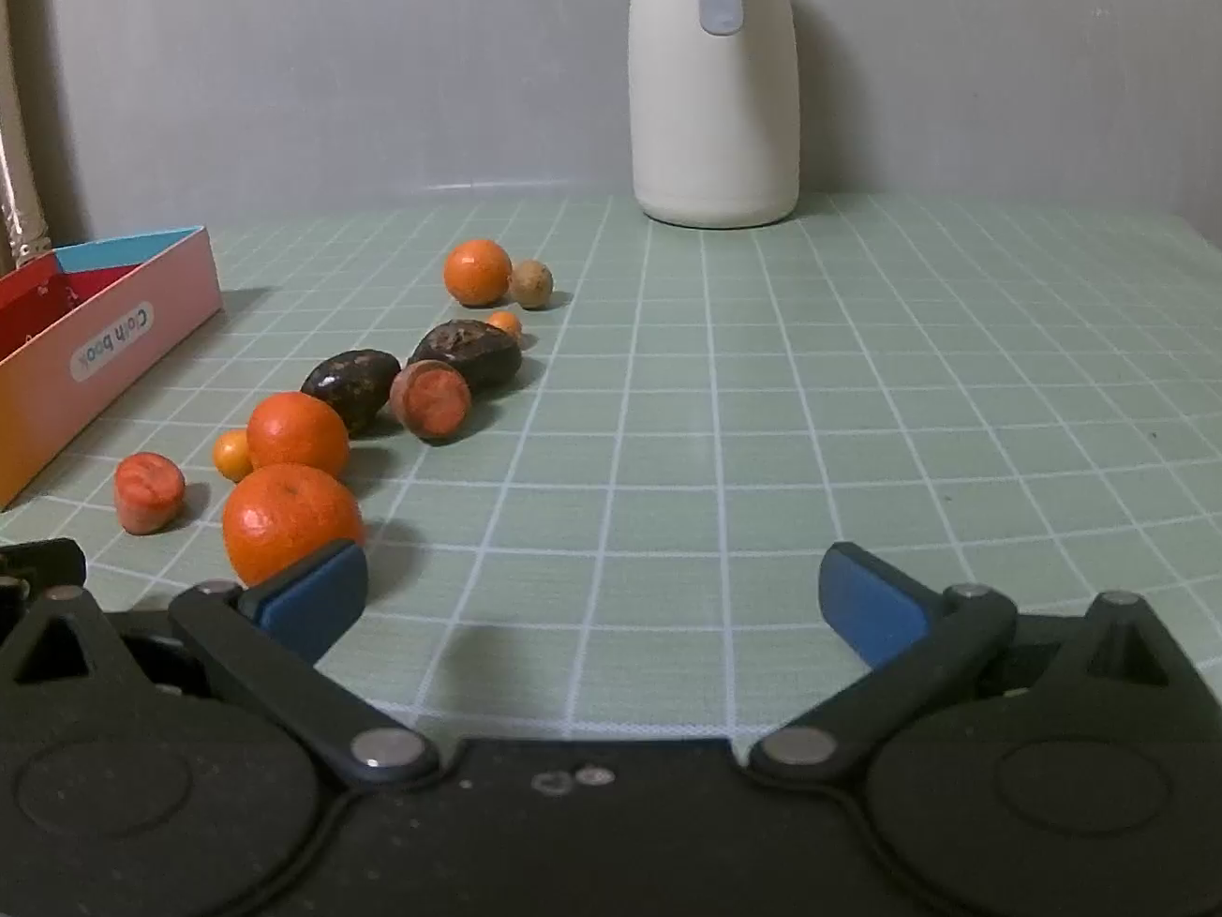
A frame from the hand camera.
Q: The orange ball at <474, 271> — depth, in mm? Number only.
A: 389
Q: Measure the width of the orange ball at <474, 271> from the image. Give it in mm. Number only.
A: 39
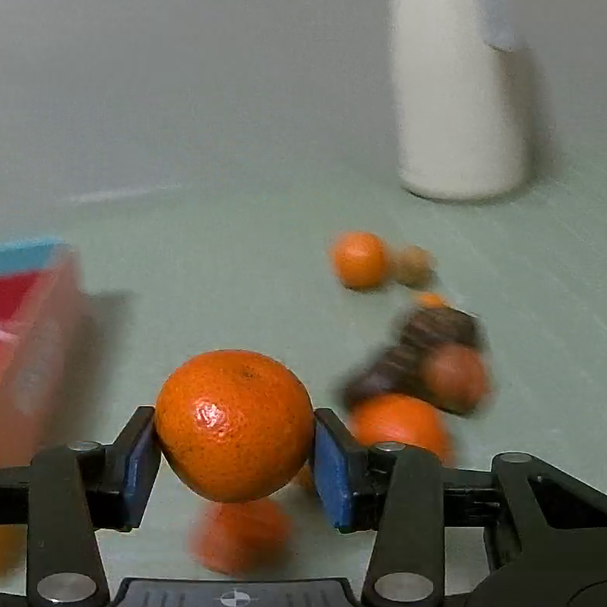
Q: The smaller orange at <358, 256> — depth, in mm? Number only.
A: 371
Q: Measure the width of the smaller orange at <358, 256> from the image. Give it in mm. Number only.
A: 39
